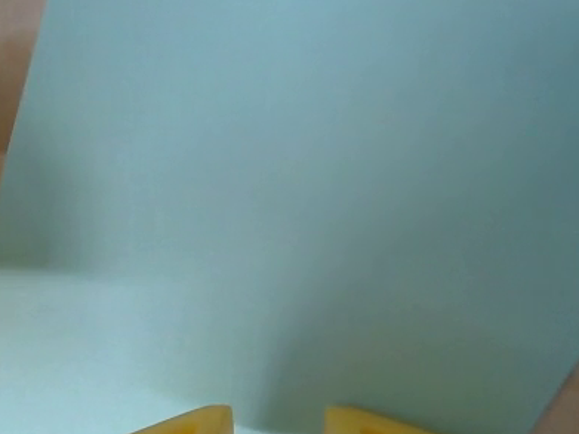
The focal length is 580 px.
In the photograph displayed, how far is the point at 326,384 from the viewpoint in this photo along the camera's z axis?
0.293 feet

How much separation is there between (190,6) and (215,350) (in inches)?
2.17

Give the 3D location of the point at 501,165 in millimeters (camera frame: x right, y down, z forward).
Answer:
(25, -6, 70)

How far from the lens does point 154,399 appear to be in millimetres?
109

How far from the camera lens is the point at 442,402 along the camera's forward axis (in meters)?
0.082

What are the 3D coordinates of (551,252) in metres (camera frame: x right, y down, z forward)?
(0.031, 0.004, 0.070)

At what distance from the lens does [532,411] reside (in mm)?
76

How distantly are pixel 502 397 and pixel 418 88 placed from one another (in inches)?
1.65

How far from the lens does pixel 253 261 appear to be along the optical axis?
9.0cm

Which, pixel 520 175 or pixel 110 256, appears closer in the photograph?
pixel 520 175

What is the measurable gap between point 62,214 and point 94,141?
0.057 feet

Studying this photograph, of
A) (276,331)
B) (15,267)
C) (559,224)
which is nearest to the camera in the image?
(559,224)

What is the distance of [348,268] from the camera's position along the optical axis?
0.083 m

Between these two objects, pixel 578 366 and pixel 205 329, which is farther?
pixel 205 329

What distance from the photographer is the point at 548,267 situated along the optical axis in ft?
0.231

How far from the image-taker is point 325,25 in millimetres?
77

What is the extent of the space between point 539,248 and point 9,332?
112mm

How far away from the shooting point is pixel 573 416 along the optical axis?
0.240 feet

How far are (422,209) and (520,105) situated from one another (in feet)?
0.057

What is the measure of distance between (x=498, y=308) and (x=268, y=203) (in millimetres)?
34

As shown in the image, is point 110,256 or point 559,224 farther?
point 110,256

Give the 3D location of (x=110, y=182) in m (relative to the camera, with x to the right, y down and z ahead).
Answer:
(-0.031, -0.006, 0.100)

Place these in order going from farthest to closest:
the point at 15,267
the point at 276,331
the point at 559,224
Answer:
the point at 15,267 → the point at 276,331 → the point at 559,224
